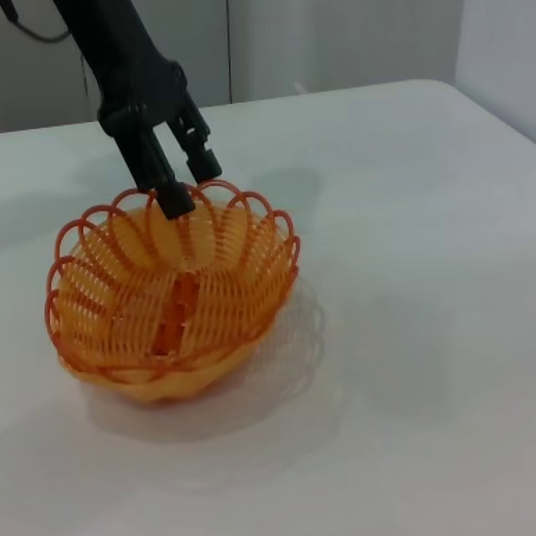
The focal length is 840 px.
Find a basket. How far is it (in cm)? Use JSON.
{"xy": [161, 304], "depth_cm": 50.4}
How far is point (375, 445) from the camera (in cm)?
41.9
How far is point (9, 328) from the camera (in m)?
0.50
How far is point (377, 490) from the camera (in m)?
0.39
